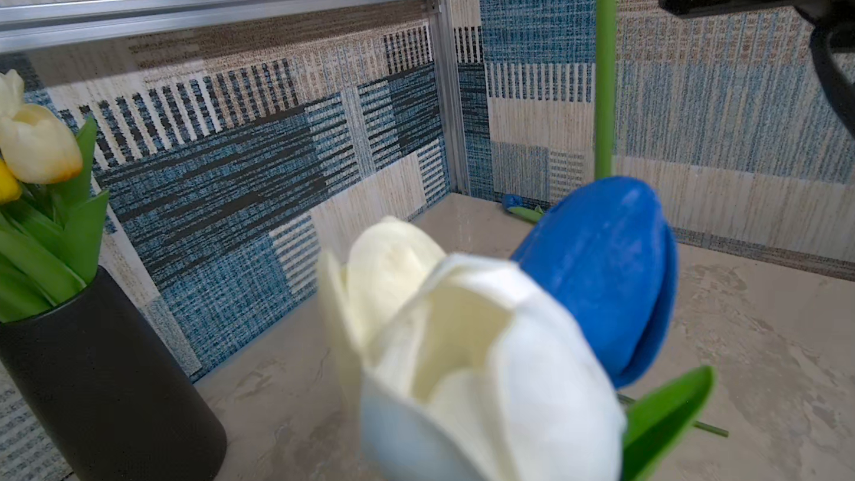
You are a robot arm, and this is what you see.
the black vase at (136, 431) L/R of the gripper:
Left.
left or right from the gripper to the tulip at (33, 136):
Left.
end effector to the black vase at (136, 431) axial:
15.6 centimeters.
the tulip at (33, 136) up/down offset (gripper frame):
Up by 2.2 centimeters.
forward gap from fingertips along the approach axis to the tulip at (33, 136):
17.2 centimeters.
